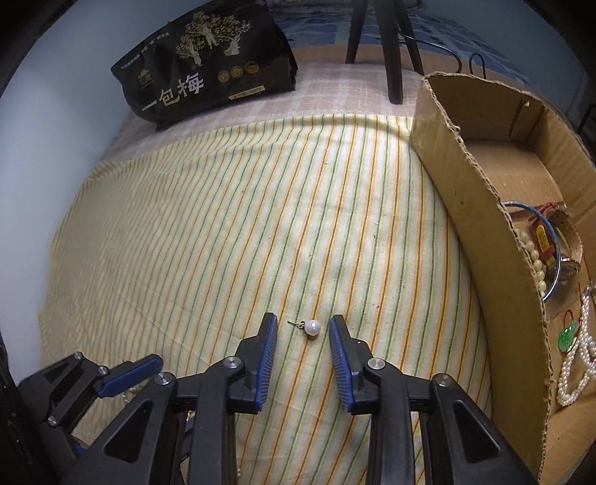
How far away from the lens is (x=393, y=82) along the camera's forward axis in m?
0.177

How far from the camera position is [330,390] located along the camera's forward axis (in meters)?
0.110

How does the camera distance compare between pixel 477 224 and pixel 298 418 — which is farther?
pixel 298 418

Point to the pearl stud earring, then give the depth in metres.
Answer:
(311, 328), 0.121 metres

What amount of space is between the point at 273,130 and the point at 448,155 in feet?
0.511

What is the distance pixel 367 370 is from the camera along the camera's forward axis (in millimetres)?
76

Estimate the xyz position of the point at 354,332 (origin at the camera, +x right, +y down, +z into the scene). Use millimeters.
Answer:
(29, 40, 118)

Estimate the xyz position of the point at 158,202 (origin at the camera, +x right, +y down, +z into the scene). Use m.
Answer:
(-0.142, -0.057, 0.194)

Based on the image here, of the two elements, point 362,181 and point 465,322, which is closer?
point 465,322

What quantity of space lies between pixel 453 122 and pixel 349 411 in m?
0.201

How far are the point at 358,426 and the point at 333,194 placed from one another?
14.6 cm

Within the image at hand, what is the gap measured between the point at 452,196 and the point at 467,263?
0.042 m

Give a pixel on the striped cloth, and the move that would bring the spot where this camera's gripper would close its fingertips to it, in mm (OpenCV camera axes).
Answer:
[224, 224], offset (-58, -63, 35)

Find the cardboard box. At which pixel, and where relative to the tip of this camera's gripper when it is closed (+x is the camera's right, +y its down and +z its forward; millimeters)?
(481, 224), offset (85, -53, -46)

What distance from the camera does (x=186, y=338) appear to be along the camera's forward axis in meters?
0.139

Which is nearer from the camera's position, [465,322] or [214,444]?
[214,444]

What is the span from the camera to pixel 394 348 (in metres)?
0.110

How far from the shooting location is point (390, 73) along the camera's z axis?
0.561 ft

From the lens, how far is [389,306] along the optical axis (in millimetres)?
119

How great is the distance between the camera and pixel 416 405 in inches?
2.47

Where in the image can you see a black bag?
(209, 63)
